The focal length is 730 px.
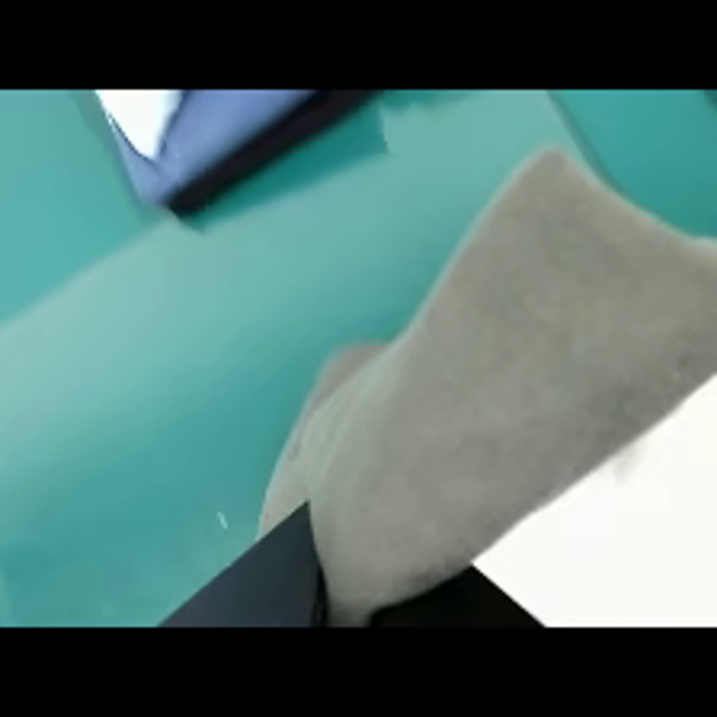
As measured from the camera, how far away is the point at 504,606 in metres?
0.112

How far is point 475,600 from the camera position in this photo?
0.114 meters
